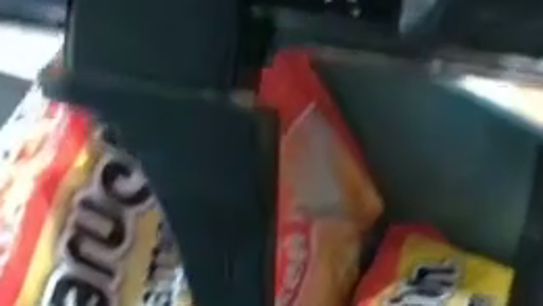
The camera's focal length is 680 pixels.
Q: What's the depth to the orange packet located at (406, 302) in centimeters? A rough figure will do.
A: 19
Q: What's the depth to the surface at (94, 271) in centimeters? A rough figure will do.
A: 13
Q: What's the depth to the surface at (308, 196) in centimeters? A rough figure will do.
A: 18
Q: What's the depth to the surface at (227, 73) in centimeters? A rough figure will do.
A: 10
